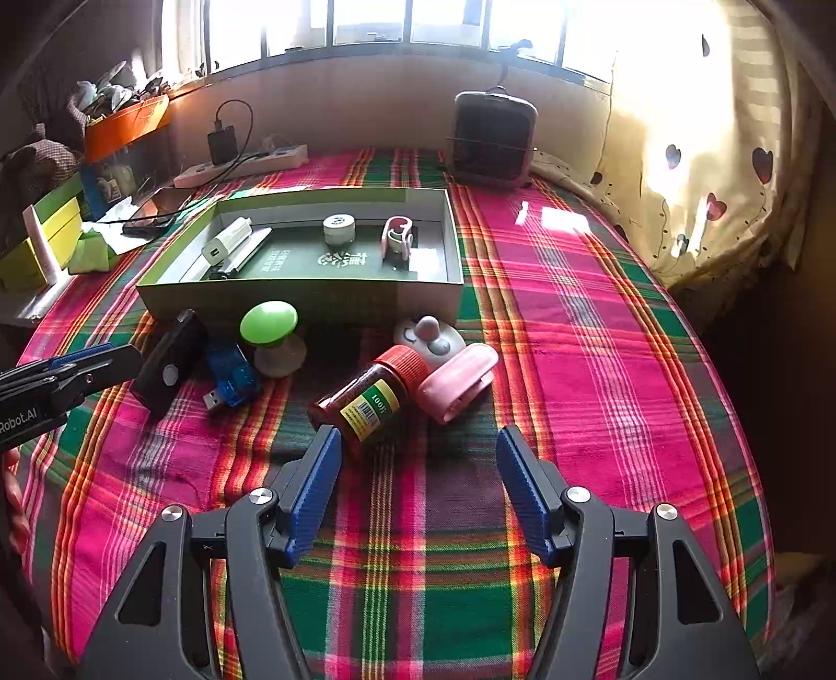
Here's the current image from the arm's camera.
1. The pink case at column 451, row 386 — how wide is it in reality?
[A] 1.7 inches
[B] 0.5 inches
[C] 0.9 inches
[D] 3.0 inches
C
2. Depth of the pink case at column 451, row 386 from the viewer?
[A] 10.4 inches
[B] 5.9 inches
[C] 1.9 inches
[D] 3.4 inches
B
